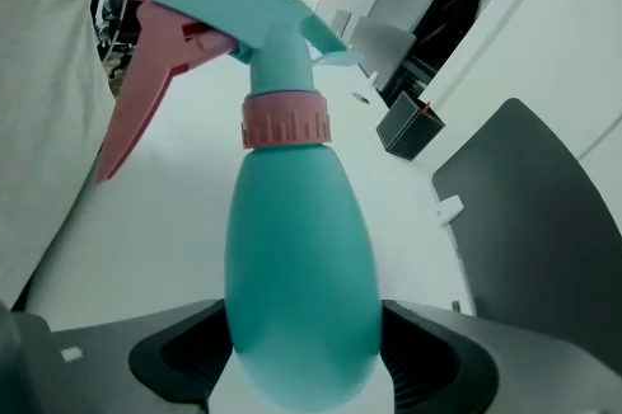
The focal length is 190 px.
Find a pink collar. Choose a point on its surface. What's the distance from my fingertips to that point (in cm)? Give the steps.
Where the fingertips would meet: pixel (293, 289), depth ≈ 10.7 cm
Pink collar: pixel (284, 120), depth ≈ 6.7 cm
Forward = object depth - fingertip depth = 6.7 - 10.7 = -4.0 cm
Right of the fingertips ≈ -0.1 cm
Down from the fingertips ≈ -8.2 cm
Straight-line distance = sqrt(forward^2 + right^2 + down^2) = sqrt((-4.0)^2 + (-0.1)^2 + (-8.2)^2) = 9.1 cm
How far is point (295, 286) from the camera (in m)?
0.069
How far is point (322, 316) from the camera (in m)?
0.068
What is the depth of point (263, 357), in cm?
7.1
